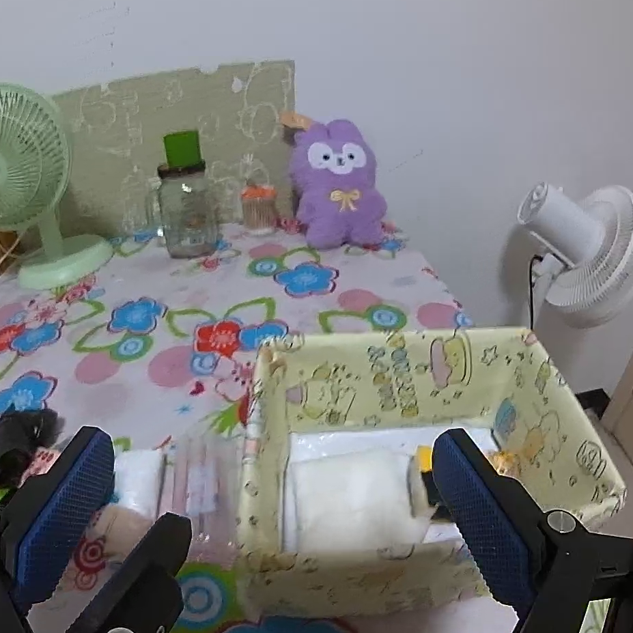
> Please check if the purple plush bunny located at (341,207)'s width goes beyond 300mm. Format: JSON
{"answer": false}
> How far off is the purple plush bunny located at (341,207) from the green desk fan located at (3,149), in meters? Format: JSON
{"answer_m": 0.475}
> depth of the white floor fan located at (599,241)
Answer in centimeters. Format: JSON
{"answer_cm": 56.5}
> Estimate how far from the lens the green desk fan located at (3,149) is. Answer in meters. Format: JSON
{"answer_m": 0.426}
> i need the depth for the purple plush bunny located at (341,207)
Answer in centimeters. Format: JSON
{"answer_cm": 59.0}
